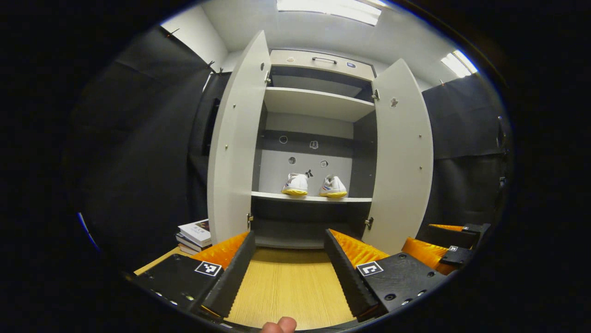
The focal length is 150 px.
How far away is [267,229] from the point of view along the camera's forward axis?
60.9cm

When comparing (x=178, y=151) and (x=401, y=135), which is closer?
(x=401, y=135)

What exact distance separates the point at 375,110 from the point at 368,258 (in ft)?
2.123

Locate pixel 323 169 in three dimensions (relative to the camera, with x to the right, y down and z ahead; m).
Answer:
(0.162, 0.009, 0.801)

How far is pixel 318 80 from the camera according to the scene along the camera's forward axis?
24.45 inches

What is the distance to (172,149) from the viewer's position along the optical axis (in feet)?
2.323

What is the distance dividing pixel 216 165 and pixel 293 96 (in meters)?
0.479

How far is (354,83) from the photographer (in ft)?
1.891

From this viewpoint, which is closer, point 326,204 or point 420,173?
point 420,173

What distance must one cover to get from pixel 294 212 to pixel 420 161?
0.655 m

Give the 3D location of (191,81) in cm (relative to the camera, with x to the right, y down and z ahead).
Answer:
(-78.6, -75.4, 73.2)

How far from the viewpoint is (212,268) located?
0.063 meters

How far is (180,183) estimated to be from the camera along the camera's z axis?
78.1 cm

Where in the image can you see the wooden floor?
[288,286]

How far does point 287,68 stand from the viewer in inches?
21.49

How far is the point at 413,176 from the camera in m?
0.309

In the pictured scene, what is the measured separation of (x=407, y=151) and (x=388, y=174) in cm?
11.8

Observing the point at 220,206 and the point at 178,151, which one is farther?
the point at 178,151
